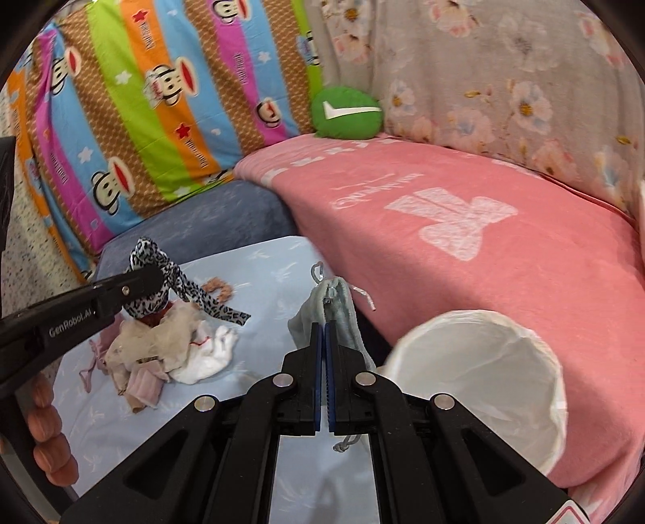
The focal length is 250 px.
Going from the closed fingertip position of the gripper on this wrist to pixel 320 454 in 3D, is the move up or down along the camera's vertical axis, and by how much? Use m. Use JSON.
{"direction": "down", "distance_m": 0.150}

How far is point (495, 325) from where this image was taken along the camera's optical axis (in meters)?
0.264

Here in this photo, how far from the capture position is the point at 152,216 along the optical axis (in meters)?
0.856

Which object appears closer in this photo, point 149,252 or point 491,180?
point 149,252

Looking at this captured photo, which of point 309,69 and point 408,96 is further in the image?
point 309,69

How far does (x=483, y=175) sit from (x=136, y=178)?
1.205 m

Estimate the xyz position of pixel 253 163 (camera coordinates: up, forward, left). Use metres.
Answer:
(0.446, 0.935, 0.291)

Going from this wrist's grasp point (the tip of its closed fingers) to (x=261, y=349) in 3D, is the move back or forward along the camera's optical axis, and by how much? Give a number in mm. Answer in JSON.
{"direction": "forward", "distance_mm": 192}

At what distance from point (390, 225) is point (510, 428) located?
409mm

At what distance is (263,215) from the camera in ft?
2.511

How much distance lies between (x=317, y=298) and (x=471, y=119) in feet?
3.149

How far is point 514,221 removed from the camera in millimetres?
397

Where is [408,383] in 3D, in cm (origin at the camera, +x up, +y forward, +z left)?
(-17.8, 35.3, -13.4)

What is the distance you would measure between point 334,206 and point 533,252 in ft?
1.367

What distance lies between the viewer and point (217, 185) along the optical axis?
99.8 centimetres

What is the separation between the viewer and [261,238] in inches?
31.12

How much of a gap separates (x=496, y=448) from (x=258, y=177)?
0.946 m

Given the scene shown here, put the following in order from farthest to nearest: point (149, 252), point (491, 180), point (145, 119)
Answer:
point (145, 119) > point (491, 180) > point (149, 252)

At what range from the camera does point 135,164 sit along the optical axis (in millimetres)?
688

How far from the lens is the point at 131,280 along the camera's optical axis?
11.9 cm

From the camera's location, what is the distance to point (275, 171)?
0.790 metres

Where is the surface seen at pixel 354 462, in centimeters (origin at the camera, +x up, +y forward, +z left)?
(-19.0, 19.4, -3.0)

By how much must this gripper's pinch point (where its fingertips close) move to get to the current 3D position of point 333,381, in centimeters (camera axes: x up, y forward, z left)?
(-0.3, -4.6, -0.2)

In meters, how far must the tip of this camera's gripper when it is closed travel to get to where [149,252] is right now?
0.128

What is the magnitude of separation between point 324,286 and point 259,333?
24.1cm

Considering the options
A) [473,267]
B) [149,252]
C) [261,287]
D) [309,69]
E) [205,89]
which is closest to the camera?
[149,252]

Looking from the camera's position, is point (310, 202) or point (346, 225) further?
point (310, 202)
